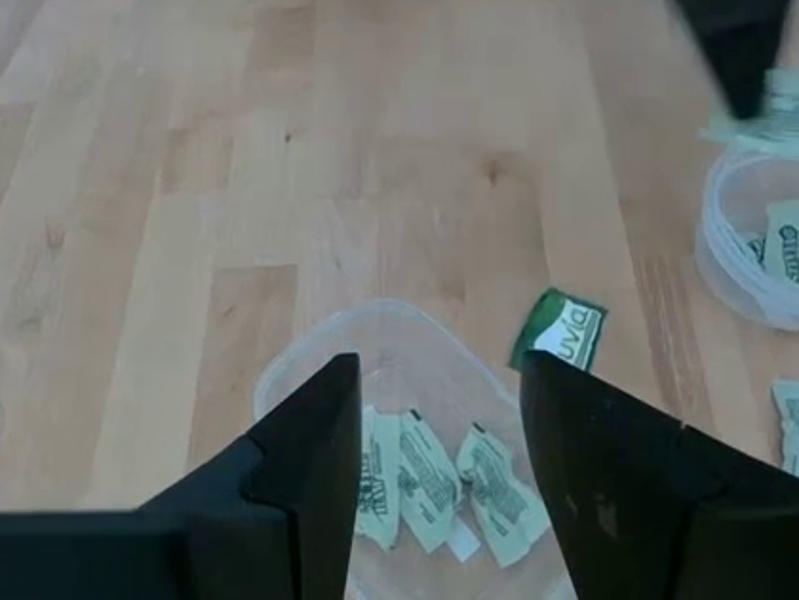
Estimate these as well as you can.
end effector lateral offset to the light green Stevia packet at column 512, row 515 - right by 50 mm
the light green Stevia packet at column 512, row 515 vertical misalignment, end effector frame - down by 149 mm
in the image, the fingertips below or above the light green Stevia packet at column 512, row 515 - above
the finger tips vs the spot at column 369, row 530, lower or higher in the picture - higher
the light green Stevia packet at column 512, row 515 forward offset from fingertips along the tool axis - 129 mm
